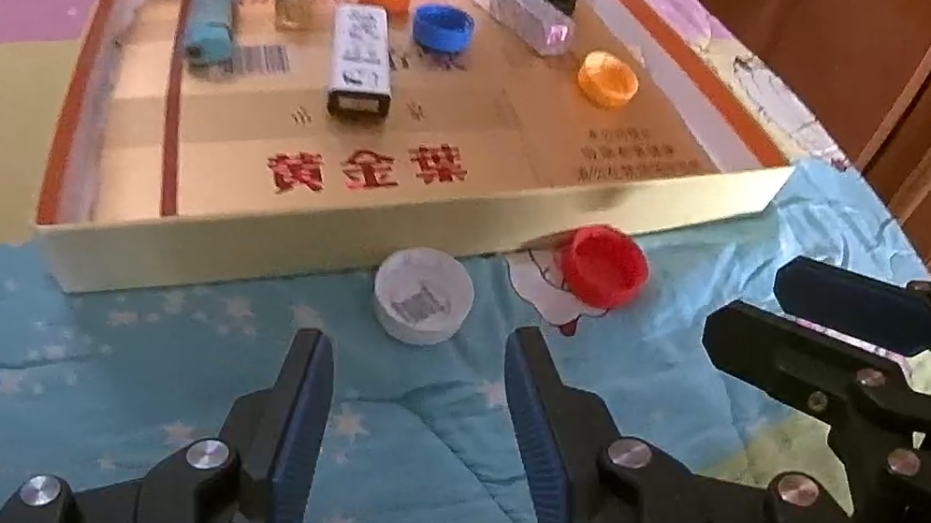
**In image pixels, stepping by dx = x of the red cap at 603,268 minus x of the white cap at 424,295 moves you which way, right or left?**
Right

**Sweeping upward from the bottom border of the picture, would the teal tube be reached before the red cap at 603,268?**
No

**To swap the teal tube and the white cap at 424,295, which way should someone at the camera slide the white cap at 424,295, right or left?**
Left

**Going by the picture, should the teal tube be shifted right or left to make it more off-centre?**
Left

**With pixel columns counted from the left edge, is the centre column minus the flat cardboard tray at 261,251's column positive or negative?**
Positive

